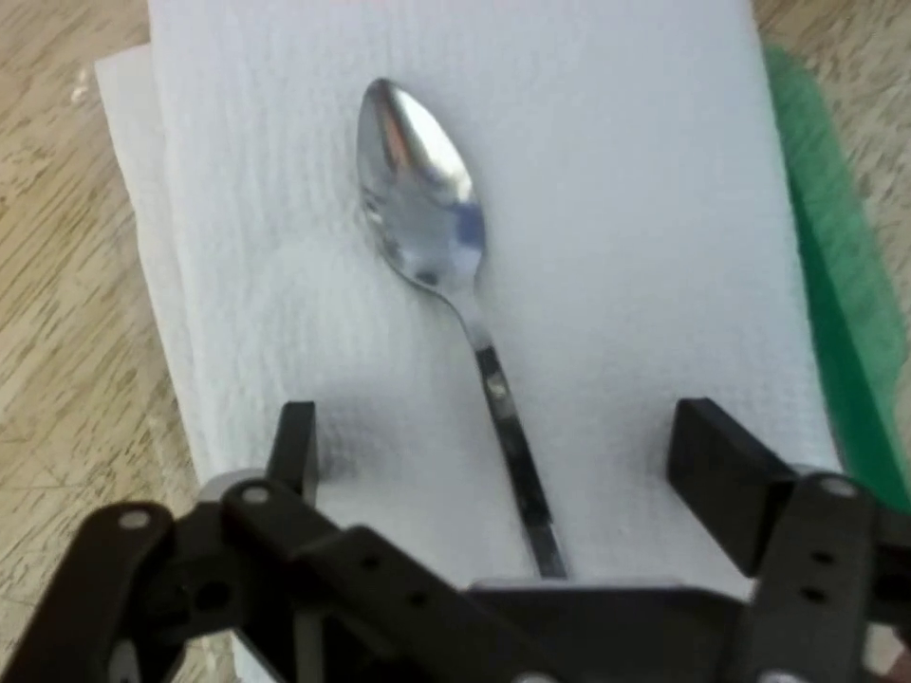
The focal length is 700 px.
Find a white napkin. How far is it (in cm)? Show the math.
Position in the image: (598, 98)
Edges: (151, 296), (803, 296)
Span in pixels = 803 - 151 = 652 px
True span ≈ 15.6 cm
Distance from the camera = focal length · true span / span in pixels = 700 · 15.6 / 652 = 16.7 cm
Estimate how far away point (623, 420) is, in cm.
16.2
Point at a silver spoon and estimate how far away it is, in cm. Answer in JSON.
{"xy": [420, 200], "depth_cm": 16.2}
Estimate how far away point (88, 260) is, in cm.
17.5
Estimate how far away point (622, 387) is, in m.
0.162
